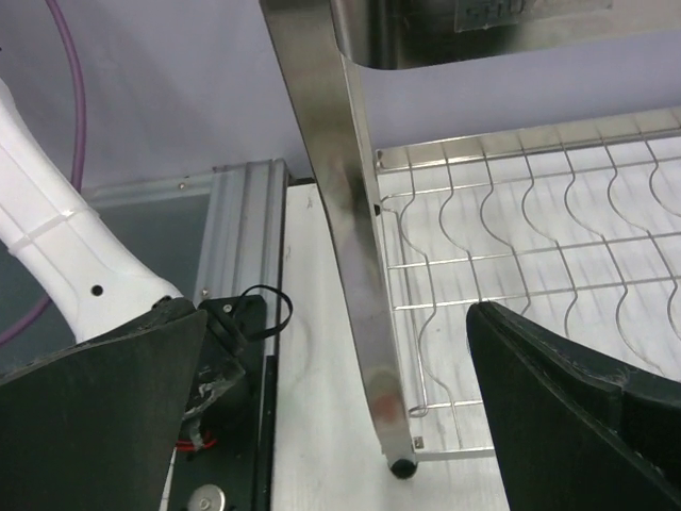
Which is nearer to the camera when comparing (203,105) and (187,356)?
(187,356)

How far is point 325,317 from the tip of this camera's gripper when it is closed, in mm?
297

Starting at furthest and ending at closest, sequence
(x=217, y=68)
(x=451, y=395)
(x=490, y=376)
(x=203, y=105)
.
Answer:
1. (x=203, y=105)
2. (x=217, y=68)
3. (x=451, y=395)
4. (x=490, y=376)

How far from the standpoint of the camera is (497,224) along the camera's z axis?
1.544ft

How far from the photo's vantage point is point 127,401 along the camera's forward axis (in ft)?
0.33

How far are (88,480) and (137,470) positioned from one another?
0.88 inches

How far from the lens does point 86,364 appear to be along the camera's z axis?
0.09 metres

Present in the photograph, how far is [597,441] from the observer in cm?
7.8

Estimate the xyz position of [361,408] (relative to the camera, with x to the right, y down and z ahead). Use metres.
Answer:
(0.018, 0.129, 0.389)

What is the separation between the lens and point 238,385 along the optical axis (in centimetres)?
37.2

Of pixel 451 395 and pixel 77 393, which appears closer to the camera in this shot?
pixel 77 393

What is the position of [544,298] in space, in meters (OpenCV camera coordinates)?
(0.185, 0.039, 0.418)

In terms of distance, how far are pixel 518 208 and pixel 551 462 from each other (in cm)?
41.9

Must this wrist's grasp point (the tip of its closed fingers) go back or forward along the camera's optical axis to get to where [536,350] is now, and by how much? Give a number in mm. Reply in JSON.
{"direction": "back", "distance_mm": 47}

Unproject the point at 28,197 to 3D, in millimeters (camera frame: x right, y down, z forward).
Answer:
(-183, -34, 268)

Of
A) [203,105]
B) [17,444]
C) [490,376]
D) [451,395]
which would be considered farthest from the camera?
[203,105]

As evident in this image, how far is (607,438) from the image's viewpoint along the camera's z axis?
7.5cm

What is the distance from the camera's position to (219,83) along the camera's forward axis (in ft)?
1.57

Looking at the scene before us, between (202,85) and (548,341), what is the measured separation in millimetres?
463

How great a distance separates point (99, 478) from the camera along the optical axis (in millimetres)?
89

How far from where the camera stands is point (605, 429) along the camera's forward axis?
75 millimetres

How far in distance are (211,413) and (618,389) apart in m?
0.34

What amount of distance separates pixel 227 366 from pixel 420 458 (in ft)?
0.48

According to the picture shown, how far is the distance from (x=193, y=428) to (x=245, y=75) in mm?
339

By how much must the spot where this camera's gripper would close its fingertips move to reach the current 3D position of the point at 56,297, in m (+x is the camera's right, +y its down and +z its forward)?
(-0.167, 0.007, 0.125)

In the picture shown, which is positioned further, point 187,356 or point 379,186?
point 379,186

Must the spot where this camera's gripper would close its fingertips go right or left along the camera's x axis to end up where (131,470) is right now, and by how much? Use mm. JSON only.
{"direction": "left", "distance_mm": 44}
